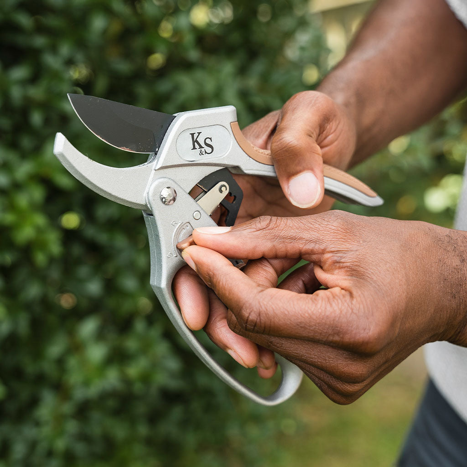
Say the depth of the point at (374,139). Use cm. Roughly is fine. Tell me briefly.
50 cm or so.

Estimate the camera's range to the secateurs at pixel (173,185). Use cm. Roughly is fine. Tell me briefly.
I'd say 38 cm.

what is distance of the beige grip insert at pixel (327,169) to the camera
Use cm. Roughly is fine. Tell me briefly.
Approximately 42 cm.

